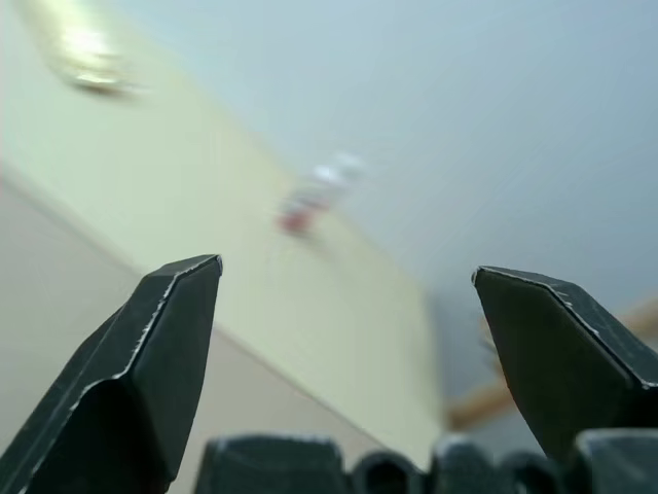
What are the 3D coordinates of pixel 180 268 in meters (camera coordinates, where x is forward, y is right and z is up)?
(0.083, -0.030, -0.005)

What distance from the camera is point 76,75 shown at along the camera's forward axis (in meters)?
0.437

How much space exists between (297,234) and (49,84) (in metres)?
0.347

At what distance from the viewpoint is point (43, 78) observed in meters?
0.427

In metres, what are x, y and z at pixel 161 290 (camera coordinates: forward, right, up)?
(0.072, -0.029, -0.008)

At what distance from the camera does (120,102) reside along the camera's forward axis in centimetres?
49.7

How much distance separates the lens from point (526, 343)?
0.082 meters

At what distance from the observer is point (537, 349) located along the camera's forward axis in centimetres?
7.8

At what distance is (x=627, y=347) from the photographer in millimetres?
63

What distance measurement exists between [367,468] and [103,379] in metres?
0.039

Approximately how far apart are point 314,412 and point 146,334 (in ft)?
1.200

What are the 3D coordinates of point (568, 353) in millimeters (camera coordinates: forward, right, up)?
(70, 42, -19)

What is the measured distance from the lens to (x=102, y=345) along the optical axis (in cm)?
6.1

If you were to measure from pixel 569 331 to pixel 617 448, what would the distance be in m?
0.023

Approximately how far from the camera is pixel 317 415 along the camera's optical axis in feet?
1.298

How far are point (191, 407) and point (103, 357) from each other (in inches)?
0.95

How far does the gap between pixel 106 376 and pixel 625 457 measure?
6.8 cm

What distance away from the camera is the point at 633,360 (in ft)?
0.198
